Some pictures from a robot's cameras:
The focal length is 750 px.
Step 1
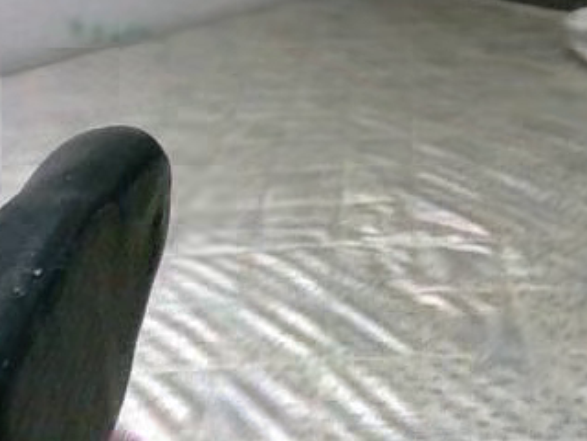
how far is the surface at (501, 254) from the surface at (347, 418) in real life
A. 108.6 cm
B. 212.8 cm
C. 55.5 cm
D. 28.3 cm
D
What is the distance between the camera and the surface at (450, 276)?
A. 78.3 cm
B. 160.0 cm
A
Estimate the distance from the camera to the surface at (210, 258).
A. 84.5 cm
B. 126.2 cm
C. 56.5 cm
A
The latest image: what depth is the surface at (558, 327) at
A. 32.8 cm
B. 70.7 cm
B
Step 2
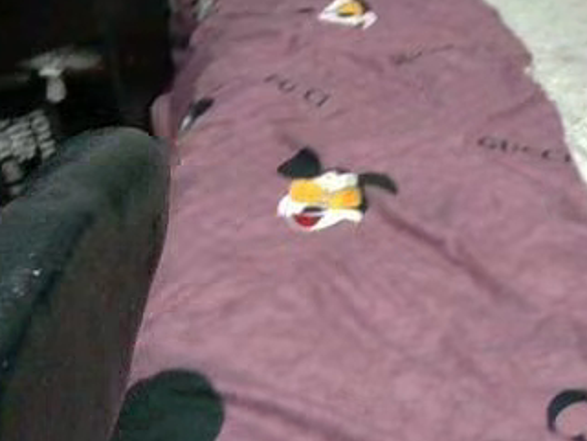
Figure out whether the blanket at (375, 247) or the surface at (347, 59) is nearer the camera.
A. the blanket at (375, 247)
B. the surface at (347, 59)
A
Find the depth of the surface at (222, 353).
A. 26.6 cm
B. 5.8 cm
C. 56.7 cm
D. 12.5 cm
C
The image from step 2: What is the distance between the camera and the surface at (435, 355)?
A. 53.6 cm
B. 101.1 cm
A
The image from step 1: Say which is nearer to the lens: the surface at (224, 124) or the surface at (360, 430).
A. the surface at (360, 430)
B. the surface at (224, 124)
A
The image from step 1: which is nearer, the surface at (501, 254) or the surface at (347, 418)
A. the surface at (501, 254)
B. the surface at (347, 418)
B
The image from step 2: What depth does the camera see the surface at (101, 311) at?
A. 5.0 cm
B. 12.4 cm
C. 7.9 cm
C
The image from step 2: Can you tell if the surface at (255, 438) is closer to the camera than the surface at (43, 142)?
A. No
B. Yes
B
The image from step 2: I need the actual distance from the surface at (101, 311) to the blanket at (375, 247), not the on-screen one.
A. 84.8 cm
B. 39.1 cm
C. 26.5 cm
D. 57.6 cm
D
